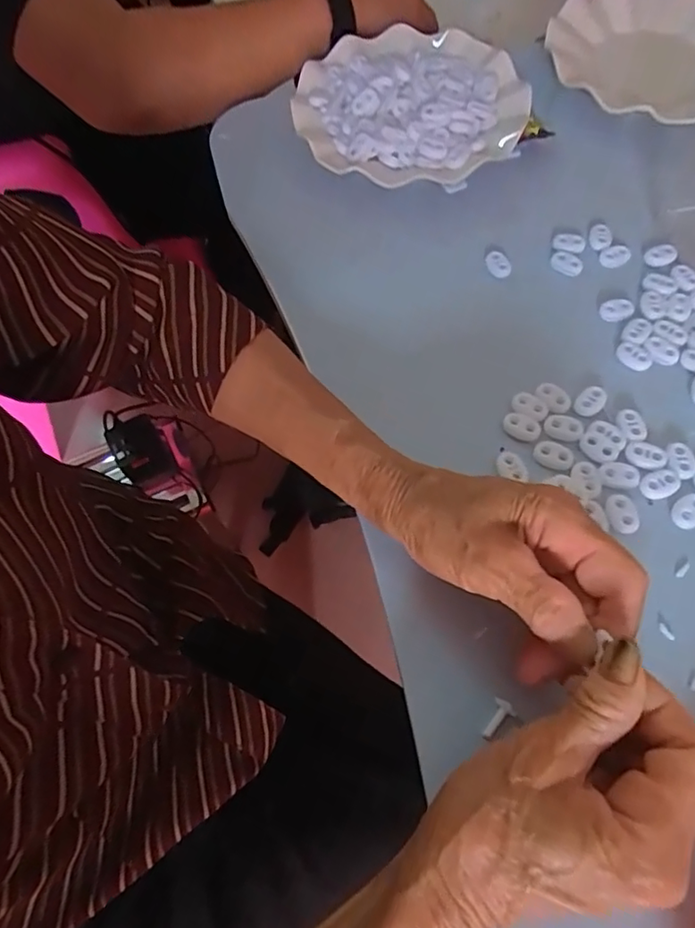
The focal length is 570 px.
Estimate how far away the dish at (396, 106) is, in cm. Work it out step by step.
Edges: (290, 106), (531, 106)
Physical size ≈ 18.8 cm
Apparent size = 531 - 290 = 241 px
Depth = focal length · physical size / apparent size = 570 · 18.8 / 241 = 44.5 cm
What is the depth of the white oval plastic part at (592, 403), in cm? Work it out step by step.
Edges: (574, 401), (606, 401)
Physical size ≈ 2.0 cm
Apparent size = 606 - 574 = 32 px
Depth = focal length · physical size / apparent size = 570 · 2.0 / 32 = 35.6 cm
